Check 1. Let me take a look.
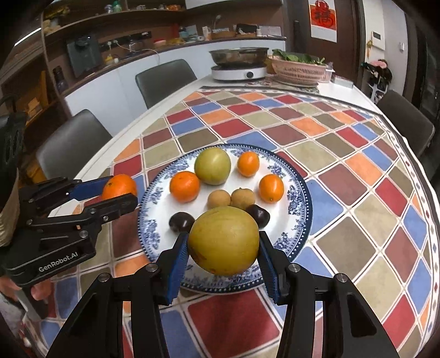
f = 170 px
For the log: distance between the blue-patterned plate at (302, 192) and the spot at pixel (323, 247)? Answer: 0.070 meters
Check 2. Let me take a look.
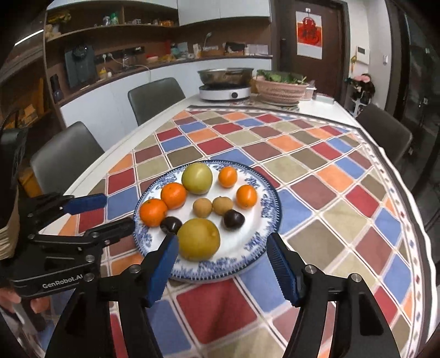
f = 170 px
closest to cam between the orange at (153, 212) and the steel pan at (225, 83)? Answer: The orange
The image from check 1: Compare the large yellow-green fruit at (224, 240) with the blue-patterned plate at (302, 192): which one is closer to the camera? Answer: The large yellow-green fruit
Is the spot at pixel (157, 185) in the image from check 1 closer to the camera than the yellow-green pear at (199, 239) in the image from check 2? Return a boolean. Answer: False
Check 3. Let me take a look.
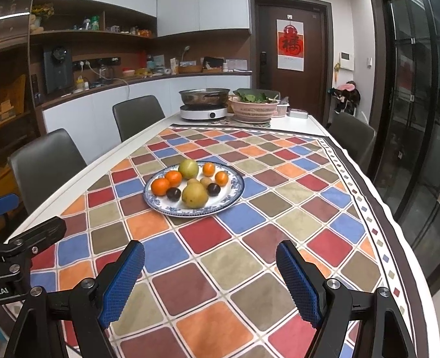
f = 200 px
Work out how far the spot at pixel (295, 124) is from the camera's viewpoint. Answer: 0.943 meters
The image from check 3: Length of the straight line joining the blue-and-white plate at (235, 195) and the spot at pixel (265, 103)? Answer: 0.580 meters
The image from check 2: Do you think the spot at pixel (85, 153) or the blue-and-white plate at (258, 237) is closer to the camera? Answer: The blue-and-white plate at (258, 237)
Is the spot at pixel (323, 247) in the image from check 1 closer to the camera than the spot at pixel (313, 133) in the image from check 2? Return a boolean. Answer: True
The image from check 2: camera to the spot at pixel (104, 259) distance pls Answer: 0.190 meters
